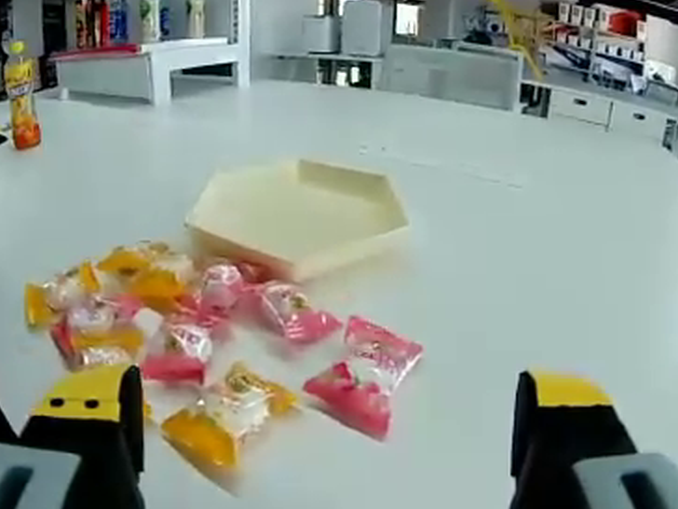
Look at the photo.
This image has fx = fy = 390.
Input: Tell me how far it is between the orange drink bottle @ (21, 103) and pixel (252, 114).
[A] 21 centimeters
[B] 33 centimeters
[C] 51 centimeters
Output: [C]
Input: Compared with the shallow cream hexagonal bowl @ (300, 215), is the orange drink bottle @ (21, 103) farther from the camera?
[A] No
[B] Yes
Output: [B]
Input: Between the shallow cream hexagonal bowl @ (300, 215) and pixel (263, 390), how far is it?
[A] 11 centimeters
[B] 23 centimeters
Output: [B]
